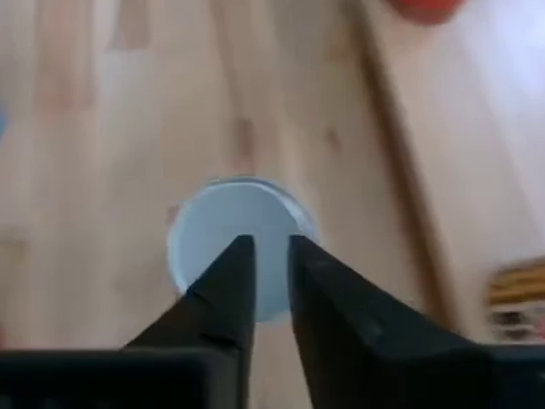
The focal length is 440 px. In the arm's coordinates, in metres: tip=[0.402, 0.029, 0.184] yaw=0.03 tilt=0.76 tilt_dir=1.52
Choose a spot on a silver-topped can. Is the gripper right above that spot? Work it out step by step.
Silver-topped can: at (221, 221)
Spot straight below the gripper: (232, 330)
Error right in the picture ≈ -0.012 m
Error up in the picture ≈ 0.041 m
Picture right, in the arm's axes = (cos(yaw), sin(yaw)) = (cos(0.03), sin(0.03)) = (1.000, 0.030)
Picture up, in the arm's axes = (-sin(yaw), cos(yaw)) = (-0.030, 1.000)
Move = error right × picture right + error up × picture up = -0.012 × (1.000, 0.030) + 0.041 × (-0.030, 1.000) = (-0.013, 0.041) m
Target = tip + move = (0.402, 0.029) + (-0.013, 0.041) = (0.389, 0.070) m
Length of the move = √((-0.013)² + 0.041²) = 0.043 m
Lined up (within 0.02 m)? 0.043 ≥ 0.02, so no
